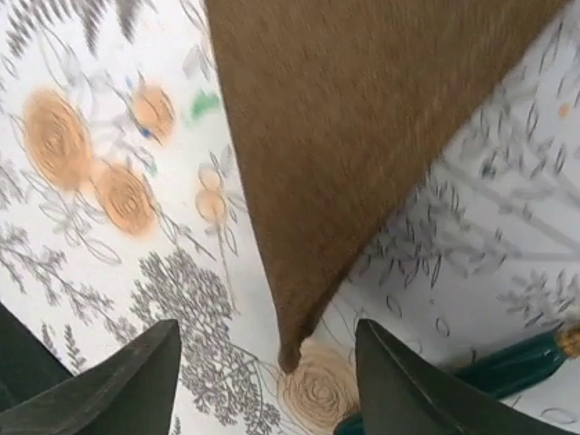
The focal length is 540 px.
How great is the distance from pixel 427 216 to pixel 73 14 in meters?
0.143

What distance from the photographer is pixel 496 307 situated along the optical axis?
0.150 m

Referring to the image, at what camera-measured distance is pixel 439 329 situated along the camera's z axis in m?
0.160

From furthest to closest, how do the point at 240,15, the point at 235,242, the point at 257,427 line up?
the point at 257,427
the point at 235,242
the point at 240,15

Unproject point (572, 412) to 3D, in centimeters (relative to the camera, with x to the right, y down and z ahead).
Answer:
(7.8, 5.4, 14.7)

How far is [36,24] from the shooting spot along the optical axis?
0.207 metres

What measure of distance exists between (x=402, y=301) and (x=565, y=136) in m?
0.063

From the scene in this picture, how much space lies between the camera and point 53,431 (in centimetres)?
7.1

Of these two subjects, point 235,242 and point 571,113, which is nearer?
point 571,113

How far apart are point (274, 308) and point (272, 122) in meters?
0.066

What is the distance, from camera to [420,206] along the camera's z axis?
0.153 metres

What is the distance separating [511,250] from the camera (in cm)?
14.4

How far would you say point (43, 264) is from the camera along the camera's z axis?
252 millimetres

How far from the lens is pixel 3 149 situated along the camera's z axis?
241mm

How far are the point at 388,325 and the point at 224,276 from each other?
0.206 ft

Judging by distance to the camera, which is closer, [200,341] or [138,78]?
[138,78]

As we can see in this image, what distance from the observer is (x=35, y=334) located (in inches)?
10.85

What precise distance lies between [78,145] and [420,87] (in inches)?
5.49

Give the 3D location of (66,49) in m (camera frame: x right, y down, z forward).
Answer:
(-0.083, -0.062, 0.203)

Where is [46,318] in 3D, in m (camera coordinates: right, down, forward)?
(-0.123, 0.051, 0.265)

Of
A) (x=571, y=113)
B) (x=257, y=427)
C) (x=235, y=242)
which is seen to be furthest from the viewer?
(x=257, y=427)

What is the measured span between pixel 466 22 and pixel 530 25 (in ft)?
0.046

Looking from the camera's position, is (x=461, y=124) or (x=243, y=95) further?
(x=243, y=95)
